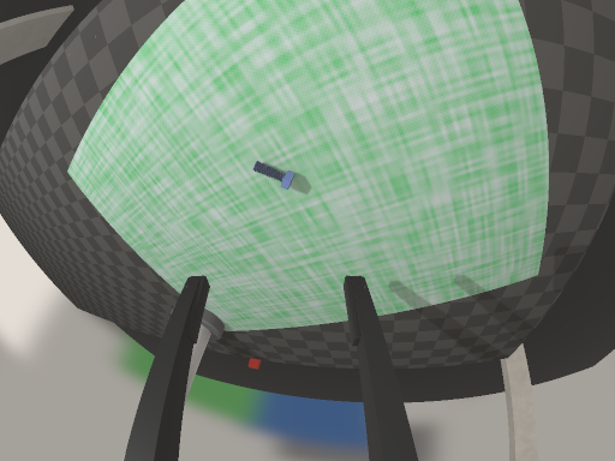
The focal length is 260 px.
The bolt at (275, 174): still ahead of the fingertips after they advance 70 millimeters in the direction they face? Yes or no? yes
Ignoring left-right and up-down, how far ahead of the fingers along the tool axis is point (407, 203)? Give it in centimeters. I'd say 7.5 centimeters.
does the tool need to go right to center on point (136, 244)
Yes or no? no
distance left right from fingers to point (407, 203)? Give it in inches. From here, 3.6 inches to the right.
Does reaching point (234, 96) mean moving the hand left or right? The answer is left.
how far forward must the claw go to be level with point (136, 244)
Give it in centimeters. Roughly 14.0 centimeters ahead of the tips.
